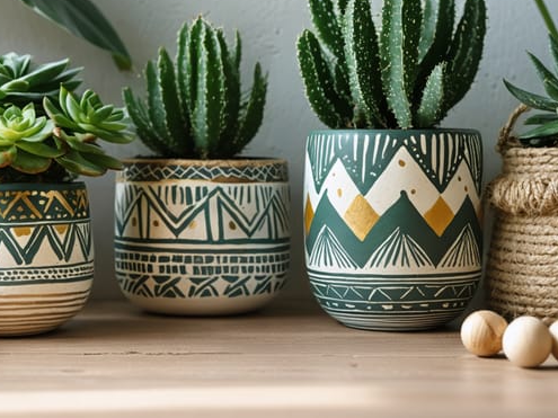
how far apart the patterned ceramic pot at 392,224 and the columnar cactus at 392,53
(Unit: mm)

119 mm

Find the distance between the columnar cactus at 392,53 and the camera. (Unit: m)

1.021 m

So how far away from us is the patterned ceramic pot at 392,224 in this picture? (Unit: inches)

39.8 in

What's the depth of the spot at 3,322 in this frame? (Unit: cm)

100.1 cm

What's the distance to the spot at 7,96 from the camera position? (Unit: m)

1.028 m

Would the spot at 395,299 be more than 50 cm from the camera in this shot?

yes

